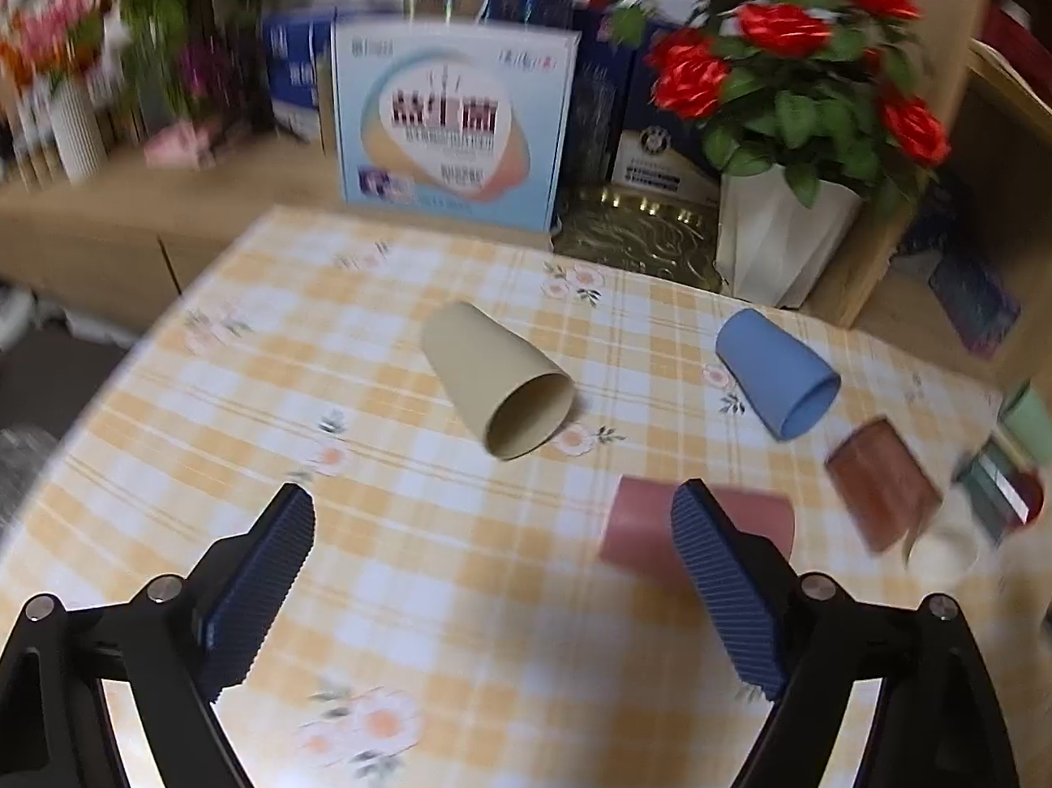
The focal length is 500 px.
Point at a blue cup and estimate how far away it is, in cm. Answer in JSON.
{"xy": [778, 374], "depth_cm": 34.0}
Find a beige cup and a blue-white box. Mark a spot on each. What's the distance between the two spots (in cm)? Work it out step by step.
Beige cup: pixel (502, 390), depth ≈ 29.4 cm
Blue-white box: pixel (453, 118), depth ≈ 51.8 cm
Offset across the image ≈ 28.6 cm
Depth offset = 51.8 - 29.4 = 22.4 cm
Distance = √(offset across the image² + depth offset²) = √(28.6² + 22.4²) = 36.3 cm
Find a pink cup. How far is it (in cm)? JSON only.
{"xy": [648, 532], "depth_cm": 24.8}
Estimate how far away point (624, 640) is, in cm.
24.8
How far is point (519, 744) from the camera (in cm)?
20.2
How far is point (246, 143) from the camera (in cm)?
77.4
